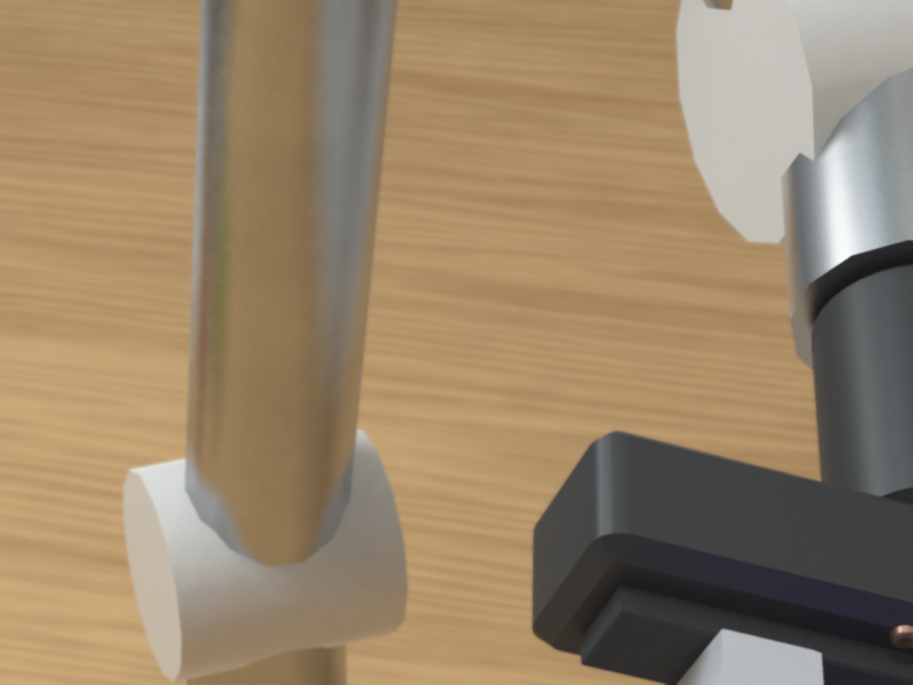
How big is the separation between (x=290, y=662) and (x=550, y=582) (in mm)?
362

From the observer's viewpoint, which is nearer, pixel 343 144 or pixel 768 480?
pixel 768 480

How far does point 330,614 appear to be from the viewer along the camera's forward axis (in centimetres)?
80.8

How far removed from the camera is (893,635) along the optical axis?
463mm

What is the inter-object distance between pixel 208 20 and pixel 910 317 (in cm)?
23.6

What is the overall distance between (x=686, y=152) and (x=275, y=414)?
23.04 inches

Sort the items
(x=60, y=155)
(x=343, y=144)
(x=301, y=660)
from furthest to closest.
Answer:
1. (x=60, y=155)
2. (x=301, y=660)
3. (x=343, y=144)

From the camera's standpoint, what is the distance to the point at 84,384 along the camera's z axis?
1122mm

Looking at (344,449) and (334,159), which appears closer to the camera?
(334,159)

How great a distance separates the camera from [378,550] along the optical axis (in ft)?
2.644

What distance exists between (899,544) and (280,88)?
0.256 m

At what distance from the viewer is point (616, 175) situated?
1.284 m

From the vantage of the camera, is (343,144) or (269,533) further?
(269,533)

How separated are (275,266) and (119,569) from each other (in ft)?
1.063

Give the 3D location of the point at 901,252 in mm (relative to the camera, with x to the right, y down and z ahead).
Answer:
(83, -17, 517)

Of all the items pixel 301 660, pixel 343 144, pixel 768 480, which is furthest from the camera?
pixel 301 660

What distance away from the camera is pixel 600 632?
459 millimetres

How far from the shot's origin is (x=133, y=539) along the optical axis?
32.82 inches

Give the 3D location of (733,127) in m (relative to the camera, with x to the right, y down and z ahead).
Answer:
(0.058, -0.045, 0.573)

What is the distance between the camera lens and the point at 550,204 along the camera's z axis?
49.56 inches

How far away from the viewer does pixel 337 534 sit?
803mm

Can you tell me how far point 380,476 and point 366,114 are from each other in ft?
0.506

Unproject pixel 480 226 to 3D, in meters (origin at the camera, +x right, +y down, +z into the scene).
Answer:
(0.011, -0.052, 1.240)
